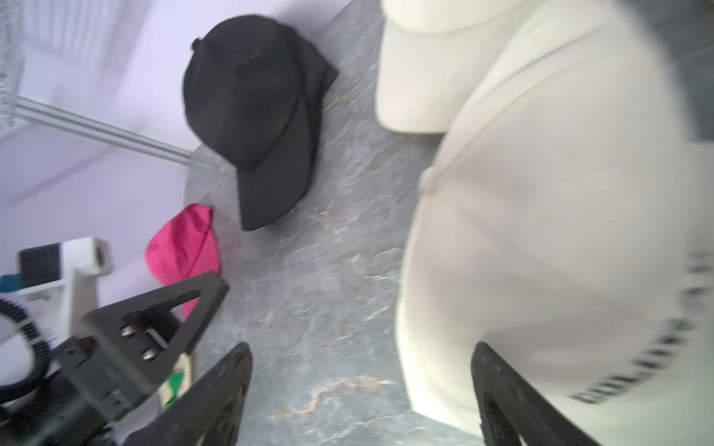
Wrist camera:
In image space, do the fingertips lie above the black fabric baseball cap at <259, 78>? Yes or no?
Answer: No.
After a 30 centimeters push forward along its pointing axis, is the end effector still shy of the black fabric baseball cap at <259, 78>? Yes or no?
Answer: No.
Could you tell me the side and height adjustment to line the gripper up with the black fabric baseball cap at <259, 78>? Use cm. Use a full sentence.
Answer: The horizontal and vertical correction to target the black fabric baseball cap at <259, 78> is 11 centimeters to the left and 9 centimeters up.
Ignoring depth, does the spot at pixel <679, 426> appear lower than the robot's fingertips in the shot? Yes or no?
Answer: Yes.
